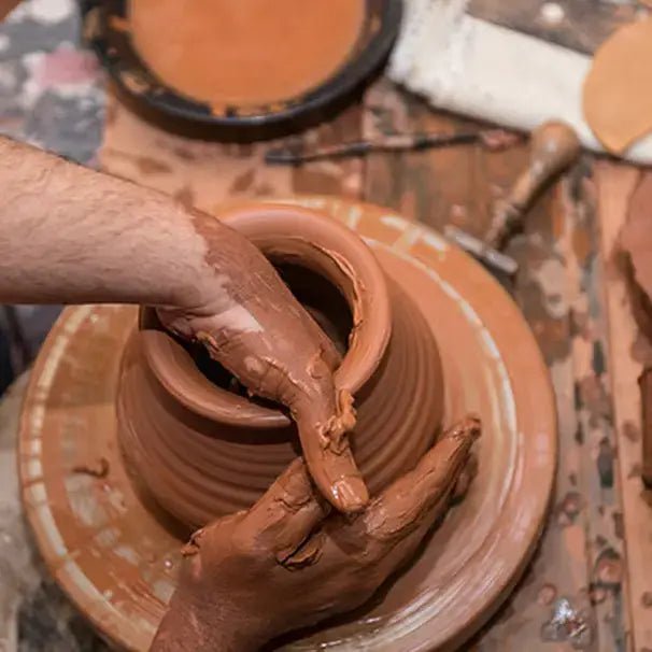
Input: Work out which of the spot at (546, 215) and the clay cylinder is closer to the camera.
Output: clay cylinder
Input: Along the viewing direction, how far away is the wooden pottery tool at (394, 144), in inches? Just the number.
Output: 39.5
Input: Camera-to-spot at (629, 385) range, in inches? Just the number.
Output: 36.0
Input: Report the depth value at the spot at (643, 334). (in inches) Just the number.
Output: 36.7
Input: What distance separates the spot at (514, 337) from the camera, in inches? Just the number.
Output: 32.8
